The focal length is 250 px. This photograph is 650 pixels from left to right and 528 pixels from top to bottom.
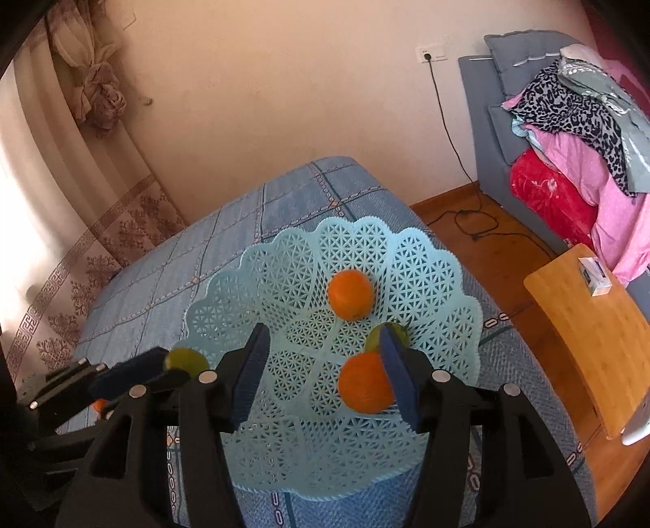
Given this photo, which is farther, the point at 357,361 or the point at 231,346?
the point at 231,346

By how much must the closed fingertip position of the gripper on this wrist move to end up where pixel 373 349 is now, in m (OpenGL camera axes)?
(0.032, -0.016, -0.020)

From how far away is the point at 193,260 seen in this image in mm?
420

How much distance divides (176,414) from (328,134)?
4.016 ft

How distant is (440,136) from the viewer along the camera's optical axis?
1130 mm

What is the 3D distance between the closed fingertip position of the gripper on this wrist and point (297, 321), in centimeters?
9.7

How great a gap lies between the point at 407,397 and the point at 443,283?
0.10 metres

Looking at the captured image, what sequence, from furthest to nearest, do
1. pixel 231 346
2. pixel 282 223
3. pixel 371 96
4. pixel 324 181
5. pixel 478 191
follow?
pixel 478 191
pixel 371 96
pixel 324 181
pixel 282 223
pixel 231 346

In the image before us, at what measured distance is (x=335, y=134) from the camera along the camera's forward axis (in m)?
1.08

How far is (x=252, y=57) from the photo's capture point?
30.92 inches

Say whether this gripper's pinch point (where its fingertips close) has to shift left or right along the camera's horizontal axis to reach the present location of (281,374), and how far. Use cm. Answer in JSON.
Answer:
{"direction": "left", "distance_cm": 3.4}

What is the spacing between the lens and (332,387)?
0.16 metres

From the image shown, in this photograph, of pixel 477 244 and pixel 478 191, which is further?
pixel 478 191

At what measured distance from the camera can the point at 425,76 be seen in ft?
2.99

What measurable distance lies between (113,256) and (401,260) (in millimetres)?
921

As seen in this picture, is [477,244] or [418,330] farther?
[477,244]

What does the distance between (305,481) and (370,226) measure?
20.1cm

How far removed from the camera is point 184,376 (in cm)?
10.4

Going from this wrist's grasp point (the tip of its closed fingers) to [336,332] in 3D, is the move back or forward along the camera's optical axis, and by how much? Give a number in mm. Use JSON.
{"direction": "forward", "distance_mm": 70}

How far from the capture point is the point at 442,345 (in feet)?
0.43

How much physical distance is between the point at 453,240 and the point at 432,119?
0.66m

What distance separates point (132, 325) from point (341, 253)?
1.338 feet

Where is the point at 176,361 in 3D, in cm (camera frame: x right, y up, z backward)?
(-8.0, -5.3, -11.4)

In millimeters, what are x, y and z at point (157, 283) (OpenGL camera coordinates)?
(-327, -33, -420)

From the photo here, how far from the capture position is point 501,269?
944 millimetres

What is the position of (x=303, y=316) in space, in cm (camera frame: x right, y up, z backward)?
(-1.7, -4.6, -22.5)

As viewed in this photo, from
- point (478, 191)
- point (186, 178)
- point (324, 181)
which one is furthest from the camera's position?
point (478, 191)
